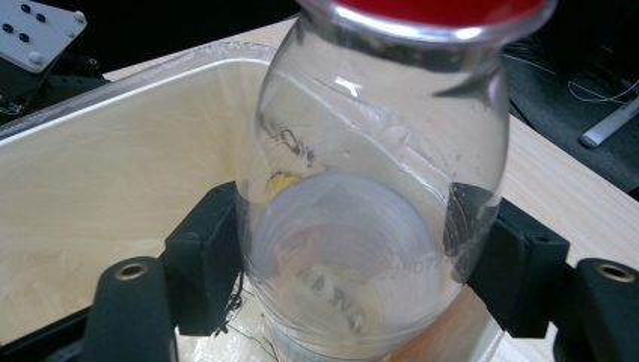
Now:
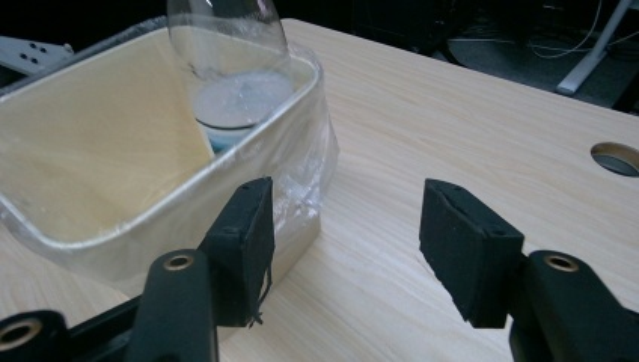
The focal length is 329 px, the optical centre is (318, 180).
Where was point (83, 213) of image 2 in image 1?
[62, 305]
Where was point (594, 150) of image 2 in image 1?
out of view
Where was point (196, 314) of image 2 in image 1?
on the gripper
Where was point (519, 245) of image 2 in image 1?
on the gripper
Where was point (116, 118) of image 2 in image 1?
[137, 175]
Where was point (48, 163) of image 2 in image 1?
[19, 249]
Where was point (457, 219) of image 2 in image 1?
on the gripper
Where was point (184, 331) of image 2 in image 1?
on the gripper
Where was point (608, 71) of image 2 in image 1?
[635, 131]
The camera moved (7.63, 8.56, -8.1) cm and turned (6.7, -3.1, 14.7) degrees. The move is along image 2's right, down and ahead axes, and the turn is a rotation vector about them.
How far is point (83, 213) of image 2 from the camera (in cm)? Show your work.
Same point in image 1: (62, 305)
Lens distortion: small
With the camera's turn undone = (62, 305) rotated by (-6.7, 3.1, -14.7) degrees = (120, 407)
Shift in y = 407 - 213 = 194 px
Pixels from centre = 407 - 180 = 227 px
Depth = (focal length * move down - pixels from centre * move ahead) / shift = (329 * 8.56 - 227 * (-8.1)) / 194 = (2816.24 - (-1838.7)) / 194 = 4654.94 / 194 = 24.0 cm
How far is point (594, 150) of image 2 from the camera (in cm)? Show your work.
Same point in image 1: out of view, so can't triangulate
Estimated depth ≈ 33.5 cm
